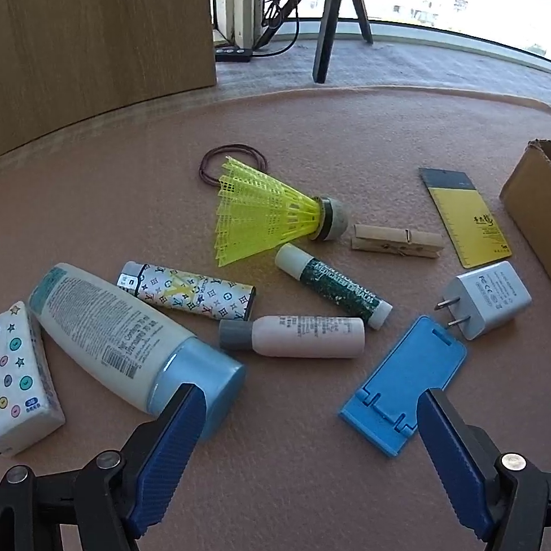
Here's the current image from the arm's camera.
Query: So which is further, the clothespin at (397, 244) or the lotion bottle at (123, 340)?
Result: the clothespin
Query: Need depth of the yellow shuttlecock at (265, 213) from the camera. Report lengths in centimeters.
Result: 17.3 cm
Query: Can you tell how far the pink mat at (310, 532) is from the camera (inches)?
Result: 5.3 in
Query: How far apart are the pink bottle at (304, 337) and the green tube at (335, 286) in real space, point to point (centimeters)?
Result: 3.6 cm
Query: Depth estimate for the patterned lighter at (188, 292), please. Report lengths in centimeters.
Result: 18.0 cm
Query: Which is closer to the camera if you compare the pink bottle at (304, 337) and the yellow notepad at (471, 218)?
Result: the pink bottle
